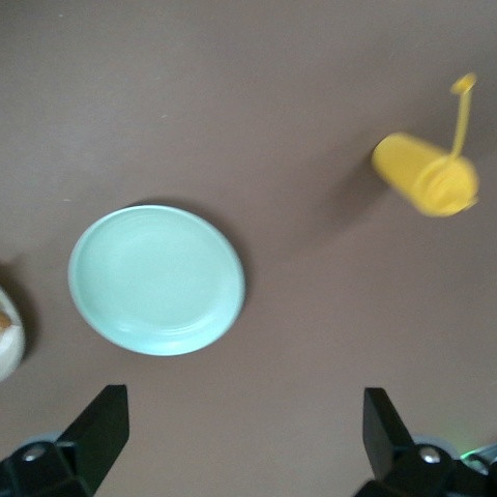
- Please tell me the depth of the blurred yellow tag @ 426,174 as seen from the camera.
- Looking through the camera, the blurred yellow tag @ 426,174 is about 32.3 cm away.
- To center the blurred yellow tag @ 426,174 on the gripper's axis, what sideways and vertical motion is required?
- Pointing the fingers straight at the blurred yellow tag @ 426,174 calls for a shift of 13.3 cm right and 10.2 cm up.
